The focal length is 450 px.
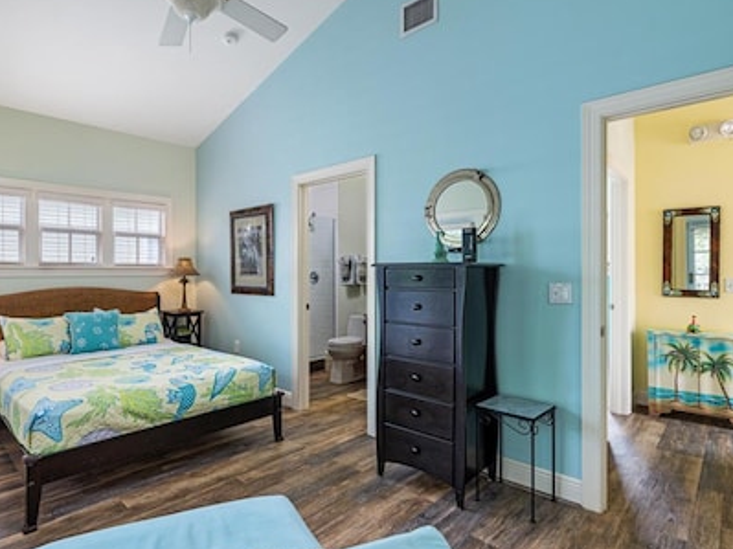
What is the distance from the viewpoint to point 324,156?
3.86 m

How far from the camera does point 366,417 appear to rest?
3892 mm

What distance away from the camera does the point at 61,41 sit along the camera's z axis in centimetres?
322

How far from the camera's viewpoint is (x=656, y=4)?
95.1 inches

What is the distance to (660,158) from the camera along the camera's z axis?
4326mm

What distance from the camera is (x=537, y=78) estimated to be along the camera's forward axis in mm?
2746

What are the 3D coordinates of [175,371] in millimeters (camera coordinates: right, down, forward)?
(-1405, 710, 3131)

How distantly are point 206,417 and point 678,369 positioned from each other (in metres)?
3.86

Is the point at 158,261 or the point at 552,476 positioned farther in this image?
the point at 158,261

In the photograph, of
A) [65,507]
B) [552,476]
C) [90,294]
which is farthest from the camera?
[90,294]

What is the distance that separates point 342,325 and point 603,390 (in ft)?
12.8

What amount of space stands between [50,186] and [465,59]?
3.94 meters

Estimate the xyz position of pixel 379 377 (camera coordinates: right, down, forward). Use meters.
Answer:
(0.06, 0.65, 2.85)

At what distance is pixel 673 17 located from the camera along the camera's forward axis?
2377mm

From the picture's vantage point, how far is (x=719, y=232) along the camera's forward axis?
410 cm

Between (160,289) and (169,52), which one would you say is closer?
(169,52)

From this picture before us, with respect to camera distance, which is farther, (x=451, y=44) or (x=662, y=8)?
(x=451, y=44)

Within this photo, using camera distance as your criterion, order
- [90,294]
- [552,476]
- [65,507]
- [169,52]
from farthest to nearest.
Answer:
[90,294] → [169,52] → [552,476] → [65,507]

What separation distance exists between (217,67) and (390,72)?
166 centimetres

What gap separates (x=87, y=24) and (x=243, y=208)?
205 centimetres

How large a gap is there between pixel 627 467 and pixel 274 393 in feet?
7.94

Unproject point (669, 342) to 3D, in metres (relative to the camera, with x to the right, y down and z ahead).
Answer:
(2.52, 0.58, 4.13)

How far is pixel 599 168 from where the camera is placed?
101 inches
